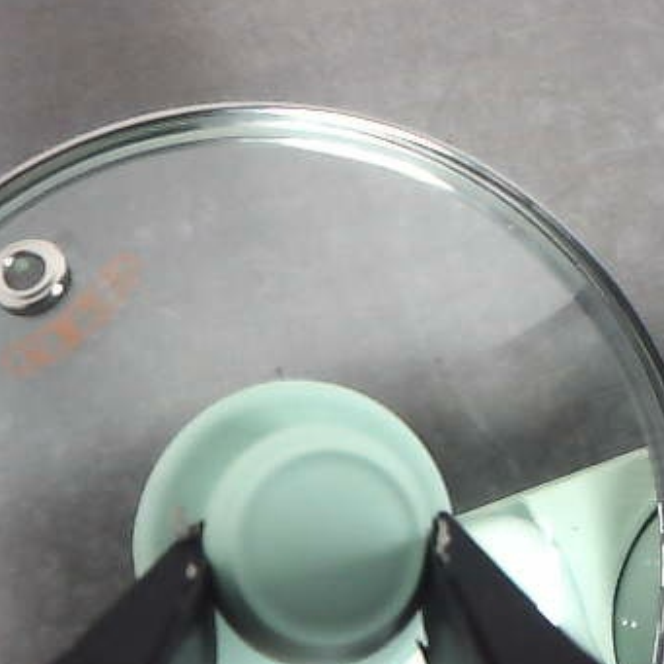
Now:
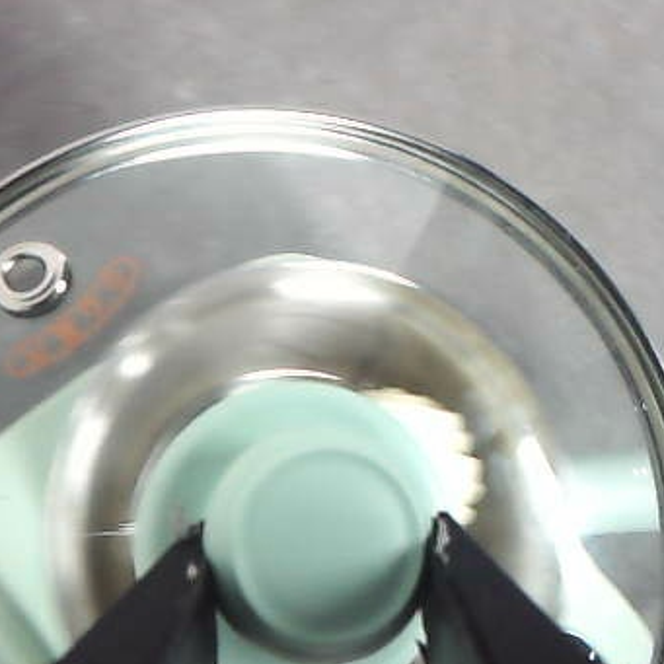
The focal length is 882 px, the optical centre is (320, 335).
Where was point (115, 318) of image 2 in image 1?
moved
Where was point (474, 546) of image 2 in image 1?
on the gripper
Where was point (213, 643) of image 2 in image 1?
on the gripper
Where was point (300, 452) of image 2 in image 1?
moved
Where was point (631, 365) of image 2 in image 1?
moved
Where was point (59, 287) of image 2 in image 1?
moved
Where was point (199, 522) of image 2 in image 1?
moved
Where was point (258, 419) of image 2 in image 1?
moved
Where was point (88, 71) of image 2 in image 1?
out of view
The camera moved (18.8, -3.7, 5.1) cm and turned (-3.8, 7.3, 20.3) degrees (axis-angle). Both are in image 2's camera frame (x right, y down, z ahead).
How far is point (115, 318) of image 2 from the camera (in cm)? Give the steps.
Match in image 1: it moved, so can't triangulate
Depth ≈ 17.3 cm
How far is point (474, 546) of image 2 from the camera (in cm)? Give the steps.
Match in image 1: it moves with the camera, so can't triangulate
Depth ≈ 10.9 cm
